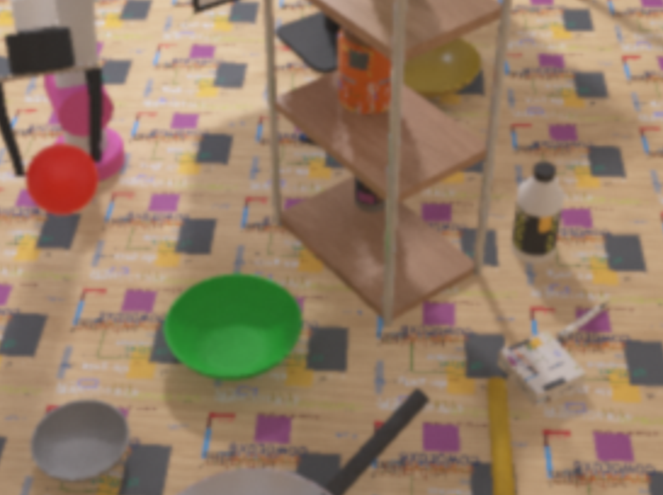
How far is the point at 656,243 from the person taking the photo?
1.66 metres

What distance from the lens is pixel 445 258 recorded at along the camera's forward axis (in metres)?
1.62

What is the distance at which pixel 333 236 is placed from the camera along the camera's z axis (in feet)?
5.41

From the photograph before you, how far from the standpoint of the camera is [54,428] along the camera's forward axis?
1.40m

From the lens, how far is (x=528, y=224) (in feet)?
5.21

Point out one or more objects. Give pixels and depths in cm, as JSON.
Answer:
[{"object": "bowl", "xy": [234, 326], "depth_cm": 154.0}, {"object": "bottle", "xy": [537, 214], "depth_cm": 156.9}]
